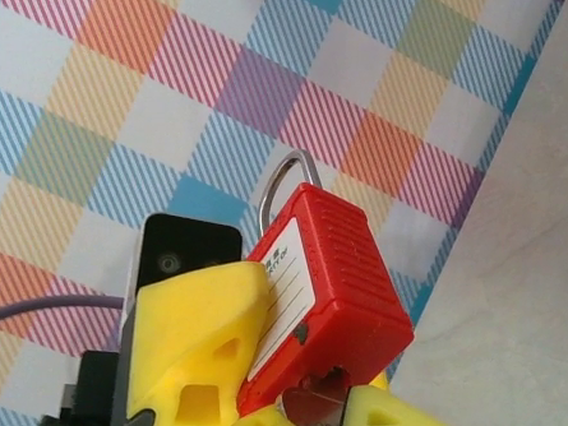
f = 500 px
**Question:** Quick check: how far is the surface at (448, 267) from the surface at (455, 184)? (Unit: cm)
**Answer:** Around 13.7 cm.

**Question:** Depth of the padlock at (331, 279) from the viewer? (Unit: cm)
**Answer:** Around 9.3 cm.

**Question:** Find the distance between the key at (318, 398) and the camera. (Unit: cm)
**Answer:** Around 8.5 cm.

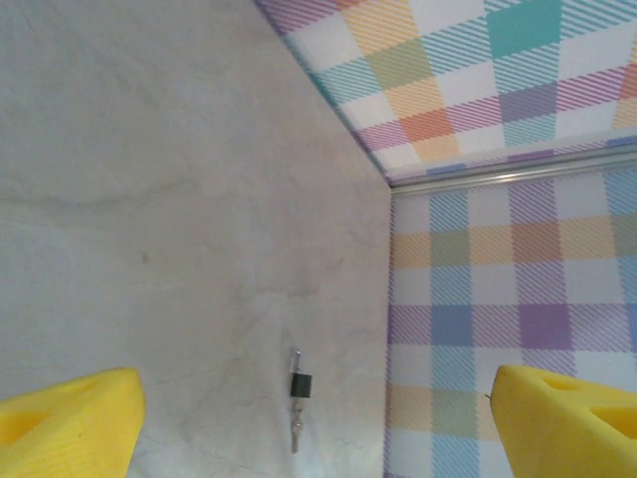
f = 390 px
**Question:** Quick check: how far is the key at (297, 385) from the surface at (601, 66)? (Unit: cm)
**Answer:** Around 64.6 cm.

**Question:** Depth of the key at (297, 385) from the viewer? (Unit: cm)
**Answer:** Around 48.7 cm.

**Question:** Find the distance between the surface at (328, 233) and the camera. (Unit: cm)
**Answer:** Around 61.9 cm.

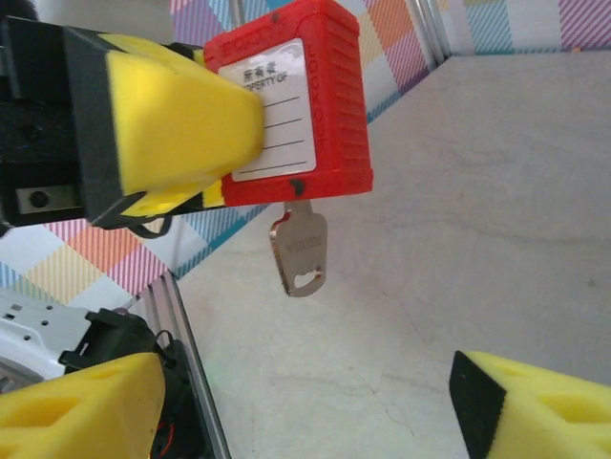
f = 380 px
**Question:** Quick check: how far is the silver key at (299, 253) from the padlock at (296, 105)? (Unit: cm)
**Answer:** Around 3.9 cm.

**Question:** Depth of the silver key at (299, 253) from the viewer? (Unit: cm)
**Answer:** Around 10.4 cm.

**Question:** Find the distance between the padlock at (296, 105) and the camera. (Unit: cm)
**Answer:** Around 8.8 cm.

